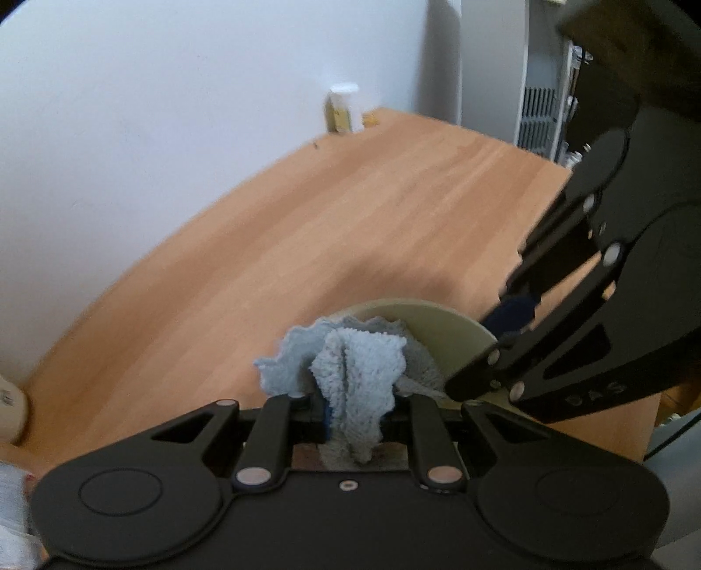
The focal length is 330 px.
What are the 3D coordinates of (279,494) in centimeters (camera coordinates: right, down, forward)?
(-1.4, 3.8, 5.4)

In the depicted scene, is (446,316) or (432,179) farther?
(432,179)

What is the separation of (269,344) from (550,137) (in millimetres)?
610

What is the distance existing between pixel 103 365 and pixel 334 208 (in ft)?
0.937

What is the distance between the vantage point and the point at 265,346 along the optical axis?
0.798 feet

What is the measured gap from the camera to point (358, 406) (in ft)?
0.339

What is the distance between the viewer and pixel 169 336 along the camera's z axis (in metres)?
0.259

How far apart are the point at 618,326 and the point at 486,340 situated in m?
0.095

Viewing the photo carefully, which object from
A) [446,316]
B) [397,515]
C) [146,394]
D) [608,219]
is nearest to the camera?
[397,515]

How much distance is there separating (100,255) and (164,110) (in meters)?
0.169

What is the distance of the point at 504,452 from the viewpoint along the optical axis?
0.063 m

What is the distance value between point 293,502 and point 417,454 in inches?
1.17

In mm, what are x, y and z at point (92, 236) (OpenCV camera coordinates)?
(-270, -64, 263)

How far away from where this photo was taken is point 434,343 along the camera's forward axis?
0.179 m

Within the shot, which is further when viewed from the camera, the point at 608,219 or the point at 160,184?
the point at 160,184

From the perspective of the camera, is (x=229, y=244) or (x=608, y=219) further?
(x=229, y=244)

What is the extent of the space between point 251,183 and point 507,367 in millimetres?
371

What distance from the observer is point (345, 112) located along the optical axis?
1.336ft

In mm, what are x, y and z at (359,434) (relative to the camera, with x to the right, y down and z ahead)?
(3, 45, 103)

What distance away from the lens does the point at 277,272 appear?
289 millimetres

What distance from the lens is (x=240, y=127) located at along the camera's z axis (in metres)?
0.341

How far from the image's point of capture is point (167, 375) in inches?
9.26

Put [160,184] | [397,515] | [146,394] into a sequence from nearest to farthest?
[397,515] < [146,394] < [160,184]
